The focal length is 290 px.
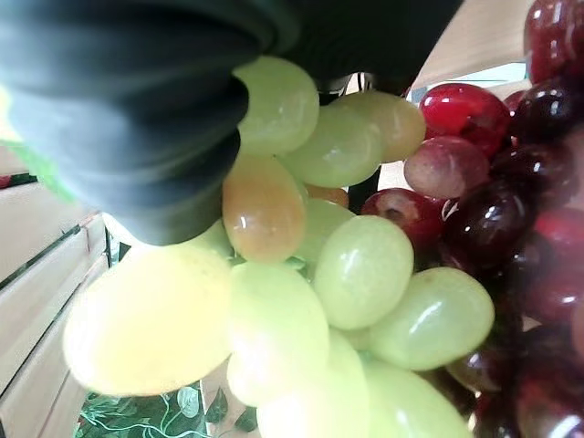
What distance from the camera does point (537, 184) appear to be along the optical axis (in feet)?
0.303

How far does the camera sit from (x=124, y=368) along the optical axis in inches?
2.60

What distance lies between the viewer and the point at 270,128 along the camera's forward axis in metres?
0.067

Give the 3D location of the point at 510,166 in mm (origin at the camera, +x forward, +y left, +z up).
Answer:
(100, -81, 23)

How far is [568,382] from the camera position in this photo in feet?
0.241

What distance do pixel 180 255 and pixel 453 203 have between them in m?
0.101

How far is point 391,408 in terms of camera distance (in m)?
0.075

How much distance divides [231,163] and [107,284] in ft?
0.142

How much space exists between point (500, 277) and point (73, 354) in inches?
4.93

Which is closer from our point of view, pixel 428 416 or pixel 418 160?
pixel 428 416

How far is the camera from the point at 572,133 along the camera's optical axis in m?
0.092

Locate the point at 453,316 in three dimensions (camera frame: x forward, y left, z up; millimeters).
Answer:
(77, -47, -22)

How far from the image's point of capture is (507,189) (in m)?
0.095

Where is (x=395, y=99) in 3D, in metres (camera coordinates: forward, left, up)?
(0.090, -0.037, 0.042)

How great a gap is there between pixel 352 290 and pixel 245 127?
47 millimetres

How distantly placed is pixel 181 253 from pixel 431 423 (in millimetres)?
77

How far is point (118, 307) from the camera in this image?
0.068 metres

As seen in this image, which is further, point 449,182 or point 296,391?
point 449,182

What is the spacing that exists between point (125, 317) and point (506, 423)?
0.109m

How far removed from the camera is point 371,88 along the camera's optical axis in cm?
9.3

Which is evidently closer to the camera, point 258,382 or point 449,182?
point 258,382
